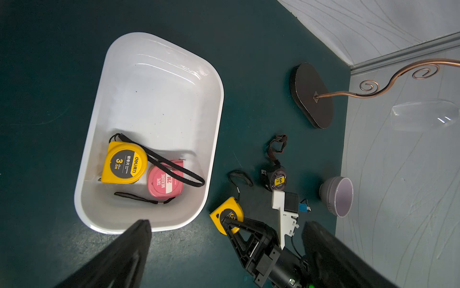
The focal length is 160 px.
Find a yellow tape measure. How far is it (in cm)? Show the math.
Pixel: (125, 164)
Edge pixels: (121, 183), (130, 143)
Apparent span = sqrt((130 - 121)**2 + (183 - 143)**2) = 41 px
Real span ~ 5.6 cm
Depth = focal length * real span / apparent span = 160 * 5.6 / 41 = 21.9 cm
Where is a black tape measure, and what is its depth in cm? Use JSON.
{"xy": [273, 177], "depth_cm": 37.8}
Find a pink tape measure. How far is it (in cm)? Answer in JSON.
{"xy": [165, 187], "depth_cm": 26.6}
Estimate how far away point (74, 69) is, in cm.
22.3
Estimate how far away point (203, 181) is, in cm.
25.9
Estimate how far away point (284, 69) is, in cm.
43.7
